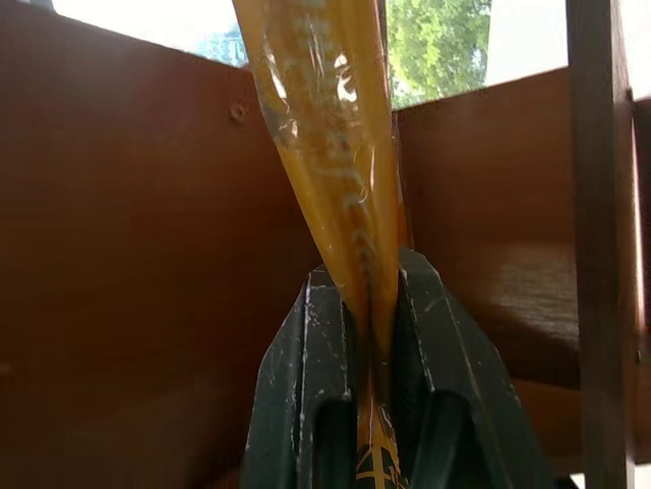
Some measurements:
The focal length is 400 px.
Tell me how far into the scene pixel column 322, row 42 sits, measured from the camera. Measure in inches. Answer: 2.5 in
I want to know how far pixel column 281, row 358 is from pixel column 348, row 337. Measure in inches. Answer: 0.5 in
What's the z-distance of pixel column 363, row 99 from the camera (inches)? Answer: 2.5 in
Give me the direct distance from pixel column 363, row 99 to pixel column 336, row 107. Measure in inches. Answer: 0.2 in
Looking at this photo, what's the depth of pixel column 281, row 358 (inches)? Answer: 2.6 in
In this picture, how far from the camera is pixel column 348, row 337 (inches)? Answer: 2.7 in
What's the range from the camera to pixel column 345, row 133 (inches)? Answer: 2.5 in
